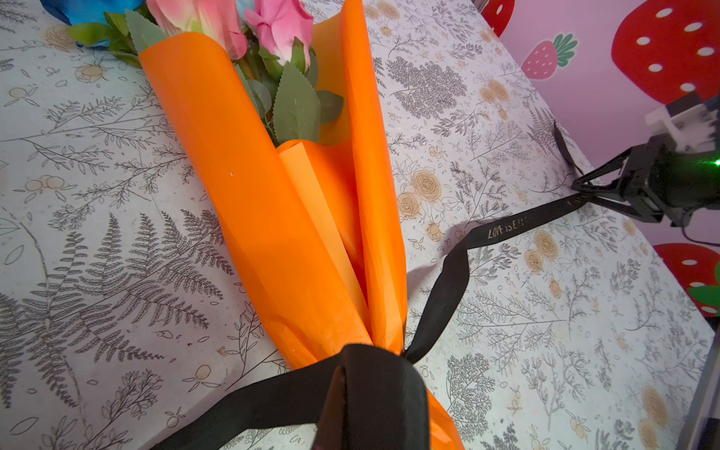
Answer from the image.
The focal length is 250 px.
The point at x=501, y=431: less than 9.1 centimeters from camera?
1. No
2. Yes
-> 1
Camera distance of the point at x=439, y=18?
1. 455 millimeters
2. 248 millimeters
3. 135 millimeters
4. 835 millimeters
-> 1
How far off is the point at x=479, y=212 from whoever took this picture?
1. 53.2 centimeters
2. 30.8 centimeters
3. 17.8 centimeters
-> 2
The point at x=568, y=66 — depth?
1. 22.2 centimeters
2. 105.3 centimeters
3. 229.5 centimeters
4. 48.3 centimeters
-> 4
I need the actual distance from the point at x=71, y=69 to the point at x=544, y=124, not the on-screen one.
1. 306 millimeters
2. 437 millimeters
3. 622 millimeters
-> 3
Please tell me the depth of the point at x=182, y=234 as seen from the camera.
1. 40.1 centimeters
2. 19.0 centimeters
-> 2
